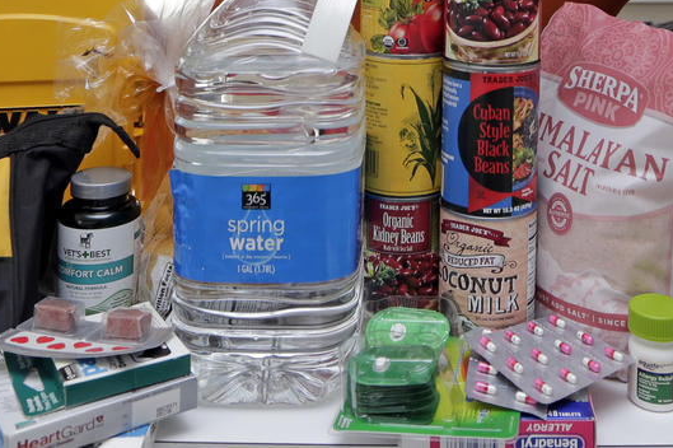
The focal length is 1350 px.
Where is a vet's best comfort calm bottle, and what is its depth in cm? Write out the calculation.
Pixel: (98, 241)
Edge pixels: (93, 312), (103, 167)
Apparent span = sqrt((103 - 93)^2 + (312 - 167)^2) = 145 px
Real span: about 9.9 cm
Depth = focal length * real span / apparent span = 1350 * 9.9 / 145 = 92.2 cm
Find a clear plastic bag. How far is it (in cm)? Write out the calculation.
Pixel: (139, 105)
Edge pixels: (131, 3), (162, 313)
Apparent span = sqrt((162 - 131)^2 + (313 - 3)^2) = 312 px
Real span: about 23.6 cm
Depth = focal length * real span / apparent span = 1350 * 23.6 / 312 = 102.1 cm
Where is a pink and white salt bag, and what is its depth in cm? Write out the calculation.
Pixel: (621, 161)
Edge pixels: (598, 336), (639, 23)
Apparent span = sqrt((639 - 598)^2 + (336 - 23)^2) = 316 px
Real span: about 21.6 cm
Depth = focal length * real span / apparent span = 1350 * 21.6 / 316 = 92.3 cm
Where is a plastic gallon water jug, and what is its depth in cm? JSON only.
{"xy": [266, 192], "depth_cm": 87.5}
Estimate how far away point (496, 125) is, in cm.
90.4
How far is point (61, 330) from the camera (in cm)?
85.9
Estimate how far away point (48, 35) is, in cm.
105.9
